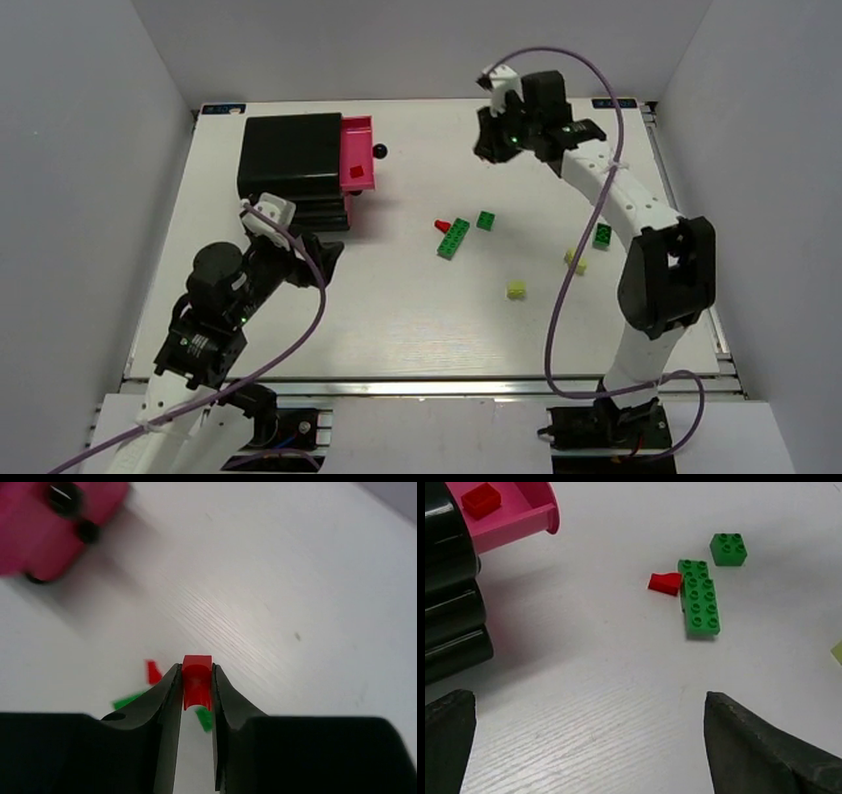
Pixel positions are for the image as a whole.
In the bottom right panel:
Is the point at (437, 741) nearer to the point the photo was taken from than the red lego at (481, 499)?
yes
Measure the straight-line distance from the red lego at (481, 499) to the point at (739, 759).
distance from the red lego at (481, 499) to the point at (739, 759) is roughly 29.5 cm
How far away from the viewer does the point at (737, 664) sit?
The point at (737, 664) appears at a camera distance of 46.6 cm.
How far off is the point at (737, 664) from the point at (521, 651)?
A straight line from the point at (521, 651) to the point at (737, 664) would be 21.2 cm long.
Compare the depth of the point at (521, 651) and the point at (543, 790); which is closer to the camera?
Out of the point at (521, 651) and the point at (543, 790), closest to the camera is the point at (543, 790).
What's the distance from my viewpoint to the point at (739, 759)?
Measured from the camera, the point at (739, 759) is 10.9 cm away.
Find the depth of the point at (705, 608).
The depth of the point at (705, 608) is 47.1 cm.
